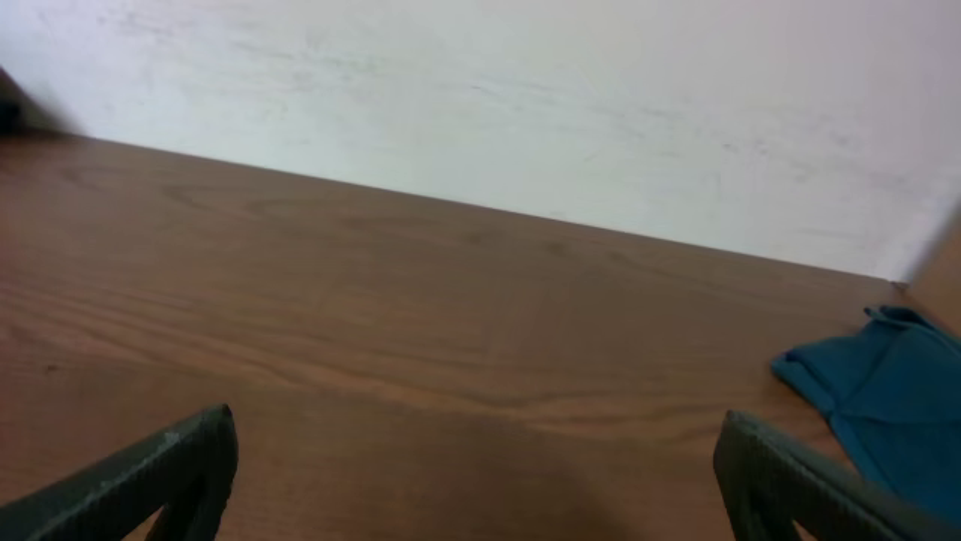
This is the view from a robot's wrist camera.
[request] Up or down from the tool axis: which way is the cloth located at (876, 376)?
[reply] Shift down.
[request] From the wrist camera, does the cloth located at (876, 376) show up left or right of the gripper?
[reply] Pretty sure it's right.
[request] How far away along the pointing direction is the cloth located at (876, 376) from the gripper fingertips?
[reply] Approx. 245 mm.
